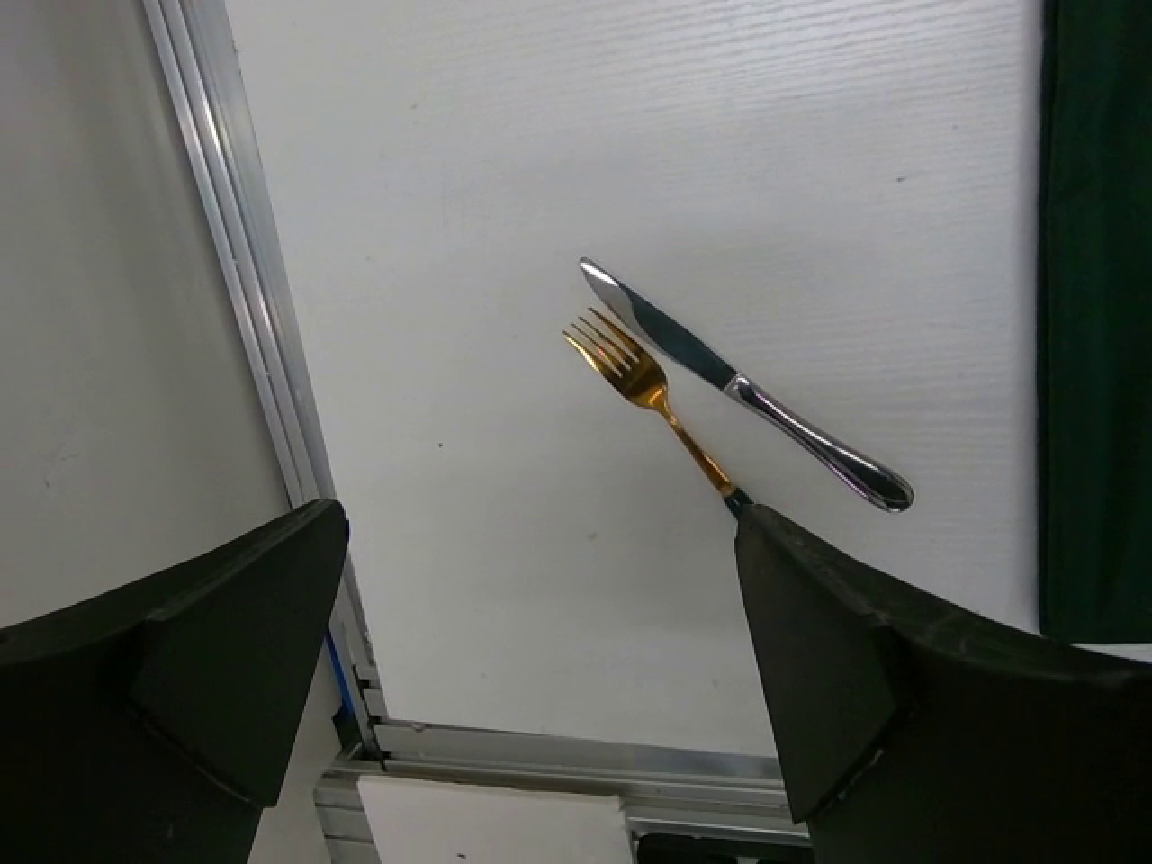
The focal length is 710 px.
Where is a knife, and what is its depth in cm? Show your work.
Location: (877, 485)
Edge pixels: (587, 281), (910, 507)
Span in pixels = √((910 - 587)² + (507 - 281)²) = 394 px
True span ≈ 18.2 cm
Depth = focal length × true span / span in pixels = 710 × 18.2 / 394 = 32.8 cm
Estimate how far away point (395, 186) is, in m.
0.349
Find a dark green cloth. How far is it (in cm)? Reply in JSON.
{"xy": [1093, 305], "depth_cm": 26.6}
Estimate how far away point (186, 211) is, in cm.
42.0
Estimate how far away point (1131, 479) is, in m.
0.280
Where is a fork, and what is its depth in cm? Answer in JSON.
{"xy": [618, 359], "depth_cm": 34.1}
